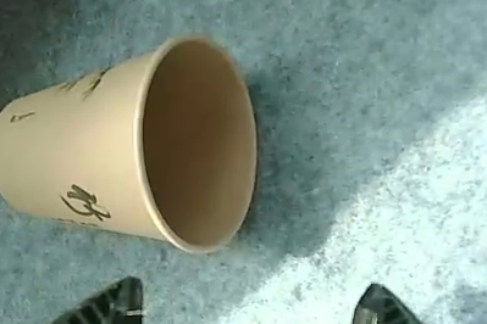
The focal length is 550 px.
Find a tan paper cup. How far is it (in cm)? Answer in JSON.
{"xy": [137, 147], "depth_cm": 15.8}
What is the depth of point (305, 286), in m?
0.216
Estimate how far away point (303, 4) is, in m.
0.213
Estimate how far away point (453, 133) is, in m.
0.189
